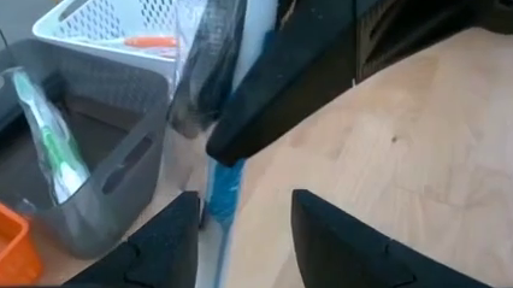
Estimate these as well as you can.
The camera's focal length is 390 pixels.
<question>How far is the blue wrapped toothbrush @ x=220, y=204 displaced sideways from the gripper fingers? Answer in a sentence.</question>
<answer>It's 0.6 cm to the left.</answer>
